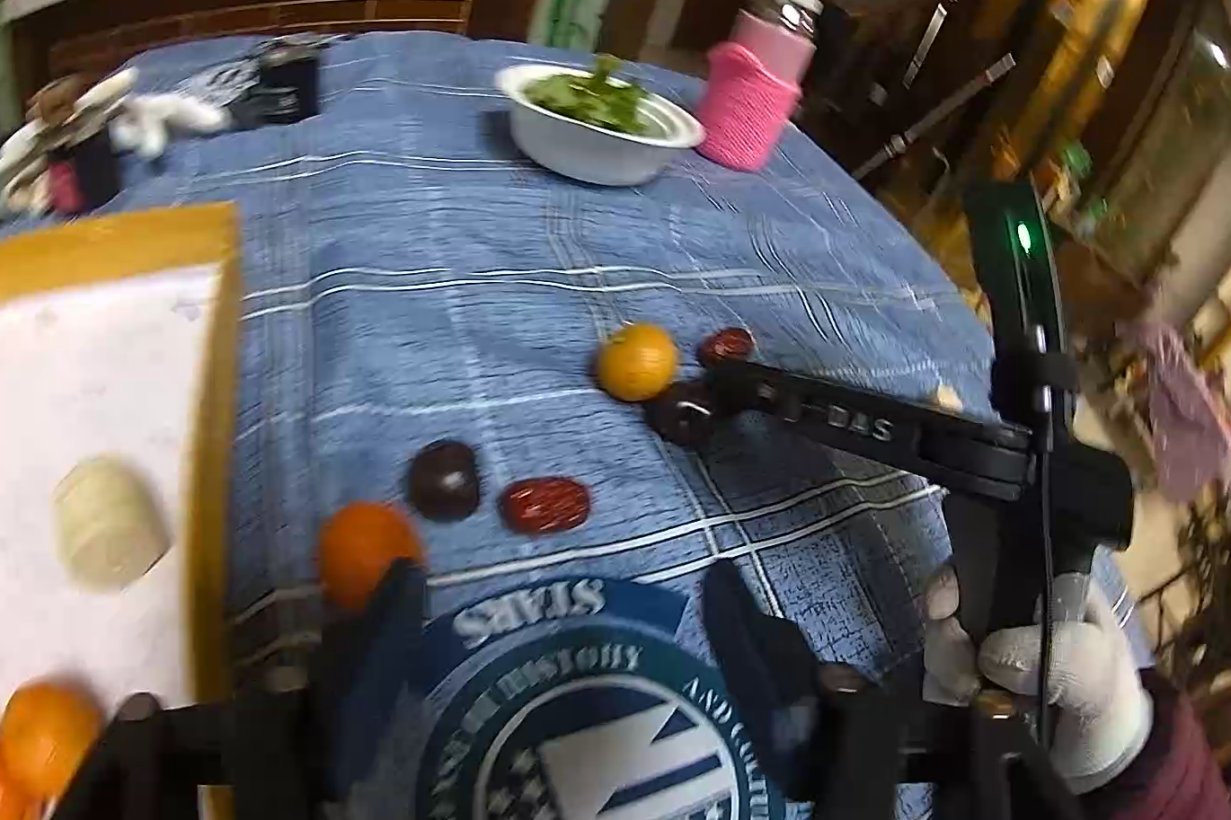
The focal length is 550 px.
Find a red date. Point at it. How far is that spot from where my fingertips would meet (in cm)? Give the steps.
Where the fingertips would meet: at (562, 566), depth ≈ 13.1 cm
Red date: at (544, 504), depth ≈ 18.0 cm
Ahead = object depth − fingertip depth = 18.0 − 13.1 = 4.9 cm
Right of the fingertips ≈ -0.6 cm
Down from the fingertips ≈ -0.8 cm
Straight-line distance = √(ahead² + right² + down²) = √(4.9² + (-0.6)² + (-0.8)²) = 5.0 cm
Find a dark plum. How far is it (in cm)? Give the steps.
Location: (443, 480)
Edges: (440, 439), (444, 523)
Apparent size = √((444 − 440)² + (523 − 439)²) = 84 px
Physical size ≈ 2.7 cm
Distance = focal length × physical size / apparent size = 550 × 2.7 / 84 = 17.7 cm
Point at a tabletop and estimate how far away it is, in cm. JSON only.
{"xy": [477, 251], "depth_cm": 27.1}
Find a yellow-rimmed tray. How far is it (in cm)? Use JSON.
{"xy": [212, 376], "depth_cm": 15.6}
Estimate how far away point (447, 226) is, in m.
0.28
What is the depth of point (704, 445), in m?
0.23
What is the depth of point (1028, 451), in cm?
11.0
